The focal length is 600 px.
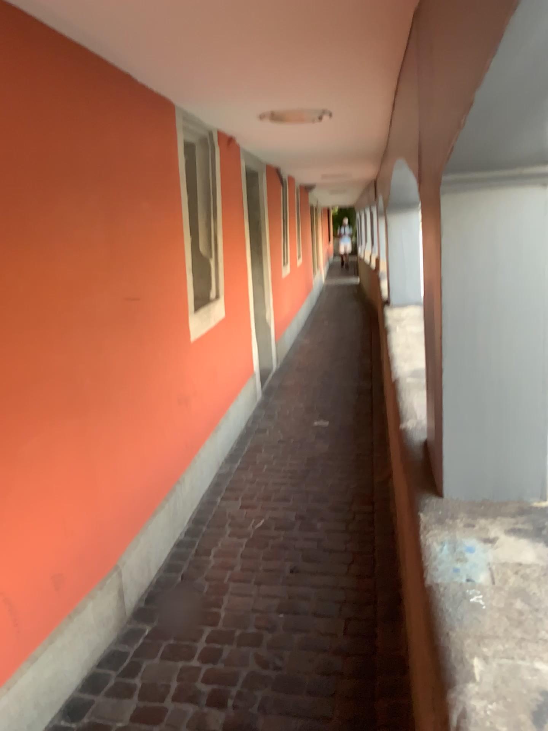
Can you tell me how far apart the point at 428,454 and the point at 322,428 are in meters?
2.23

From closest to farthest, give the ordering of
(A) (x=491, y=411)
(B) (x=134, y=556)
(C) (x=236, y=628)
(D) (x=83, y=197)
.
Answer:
(A) (x=491, y=411)
(D) (x=83, y=197)
(C) (x=236, y=628)
(B) (x=134, y=556)

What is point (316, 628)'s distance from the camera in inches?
81.4

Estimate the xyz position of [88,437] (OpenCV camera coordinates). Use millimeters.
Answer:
(-612, 241, 1978)

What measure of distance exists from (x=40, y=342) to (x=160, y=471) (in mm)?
1049

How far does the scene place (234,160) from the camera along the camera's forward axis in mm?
4188

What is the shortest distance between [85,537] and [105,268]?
0.91 meters

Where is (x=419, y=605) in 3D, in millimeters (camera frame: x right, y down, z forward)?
(329, 550, 1372)

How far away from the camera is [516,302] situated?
5.04 ft

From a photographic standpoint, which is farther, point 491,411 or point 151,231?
point 151,231

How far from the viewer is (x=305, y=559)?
8.22ft

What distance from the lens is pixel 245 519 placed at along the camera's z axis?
288 cm

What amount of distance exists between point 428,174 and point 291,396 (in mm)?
3392

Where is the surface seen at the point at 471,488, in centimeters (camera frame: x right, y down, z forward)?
(54, 34, 166)

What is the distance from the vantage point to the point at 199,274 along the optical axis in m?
3.39

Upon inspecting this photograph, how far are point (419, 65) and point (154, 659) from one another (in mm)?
1985

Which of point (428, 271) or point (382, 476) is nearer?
point (428, 271)

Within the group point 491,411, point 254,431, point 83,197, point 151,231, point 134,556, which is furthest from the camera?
point 254,431

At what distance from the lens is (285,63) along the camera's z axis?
220 centimetres

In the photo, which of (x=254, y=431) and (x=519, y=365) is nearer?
(x=519, y=365)

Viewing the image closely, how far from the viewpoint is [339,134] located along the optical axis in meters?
4.02

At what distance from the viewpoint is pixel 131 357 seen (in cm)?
233

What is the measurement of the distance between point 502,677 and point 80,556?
1.35 metres
